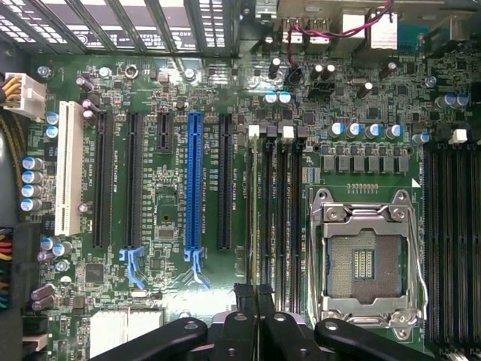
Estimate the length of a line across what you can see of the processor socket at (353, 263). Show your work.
Real size ≈ 7.8 cm
Opposite edges: (308, 262), (420, 265)
Size in pixels = √((420 − 308)² + (265 − 262)²) = 112 px
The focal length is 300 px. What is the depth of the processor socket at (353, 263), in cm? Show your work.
Distance from the camera = focal length × real size ÷ size in pixels = 300 × 7.8 ÷ 112 = 20.9 cm
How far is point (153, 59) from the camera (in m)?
0.205
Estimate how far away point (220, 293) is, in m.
0.199
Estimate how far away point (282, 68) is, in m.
0.207
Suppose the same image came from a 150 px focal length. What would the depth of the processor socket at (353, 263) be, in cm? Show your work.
Distance from the camera = focal length × real size ÷ size in pixels = 150 × 7.8 ÷ 112 = 10.4 cm
